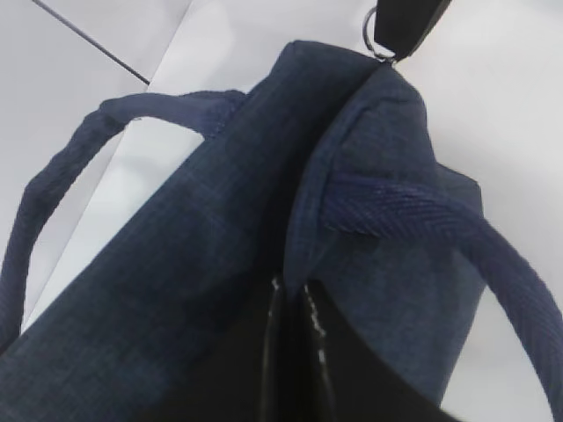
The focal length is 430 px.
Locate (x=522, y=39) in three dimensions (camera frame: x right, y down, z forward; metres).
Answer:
(0.152, -0.099, 0.275)

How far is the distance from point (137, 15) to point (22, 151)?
15.2cm

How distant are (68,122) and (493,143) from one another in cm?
32.6

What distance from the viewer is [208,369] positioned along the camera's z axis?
8.1 cm

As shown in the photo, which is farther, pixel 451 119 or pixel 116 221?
pixel 116 221

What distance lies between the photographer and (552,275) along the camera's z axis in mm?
233

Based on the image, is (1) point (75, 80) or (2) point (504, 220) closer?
(2) point (504, 220)

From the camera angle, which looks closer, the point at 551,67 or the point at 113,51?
the point at 551,67

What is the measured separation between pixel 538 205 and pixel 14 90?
35.8 cm

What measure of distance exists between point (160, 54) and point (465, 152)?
296mm

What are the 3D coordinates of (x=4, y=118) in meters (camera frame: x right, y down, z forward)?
(-0.204, -0.058, 0.322)

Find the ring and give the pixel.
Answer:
(375, 28)

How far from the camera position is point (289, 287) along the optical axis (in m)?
0.114

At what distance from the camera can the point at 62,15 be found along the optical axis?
1.083 ft

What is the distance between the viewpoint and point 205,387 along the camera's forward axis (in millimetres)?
75

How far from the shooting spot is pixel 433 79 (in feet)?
0.950

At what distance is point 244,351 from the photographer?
8.8 cm

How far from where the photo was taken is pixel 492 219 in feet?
0.825
